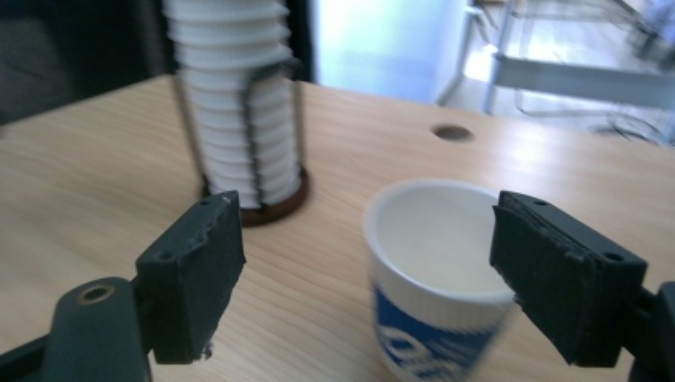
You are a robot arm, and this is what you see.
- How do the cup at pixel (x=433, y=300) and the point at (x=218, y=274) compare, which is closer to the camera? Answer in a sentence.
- Weighing the cup at pixel (x=433, y=300) against the point at (x=218, y=274) for camera distance, the nearer is the point at (x=218, y=274).
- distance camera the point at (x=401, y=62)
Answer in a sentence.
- The point at (x=401, y=62) has a depth from the camera of 180.9 centimeters.
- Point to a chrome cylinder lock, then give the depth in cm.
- I can't answer that: there isn't a chrome cylinder lock in the photo.
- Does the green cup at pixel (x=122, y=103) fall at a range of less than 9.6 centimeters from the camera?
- I can't find the green cup in this picture.
